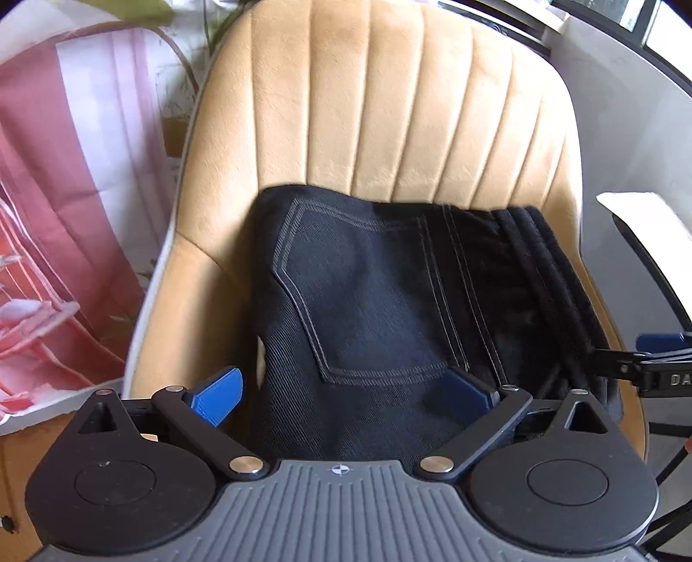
* **the spot at pixel [482, 304] camera depth:** 25.4 centimeters
* **distance camera to the spot at pixel [179, 194]:** 24.4 centimeters
* **distance the spot at pixel [463, 314] to the spot at pixel [482, 304]:** 1.9 centimeters
* **the spot at pixel [137, 67] depth value:** 19.6 centimeters
* **distance from camera to the spot at pixel [110, 214]:** 30.2 centimeters
* **the spot at pixel [429, 278] depth from viewpoint:** 26.9 centimeters
